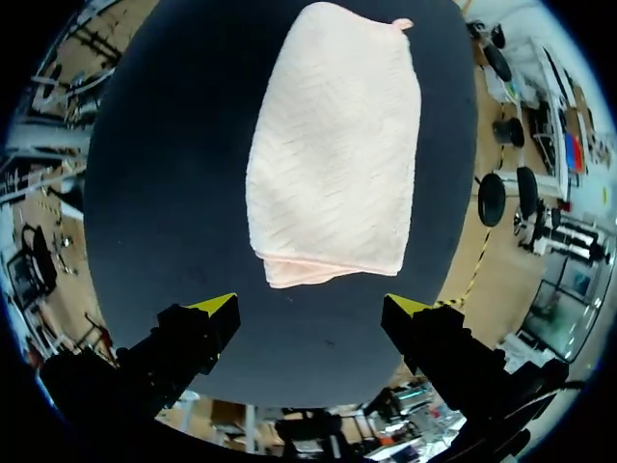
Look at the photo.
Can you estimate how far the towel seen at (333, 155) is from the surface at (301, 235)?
Around 95 millimeters.
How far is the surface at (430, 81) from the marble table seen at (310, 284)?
I can't see the marble table here.
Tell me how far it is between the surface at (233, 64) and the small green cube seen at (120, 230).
There isn't a small green cube in this view.
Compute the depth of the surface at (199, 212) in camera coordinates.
It's roughly 228 millimeters from the lens.
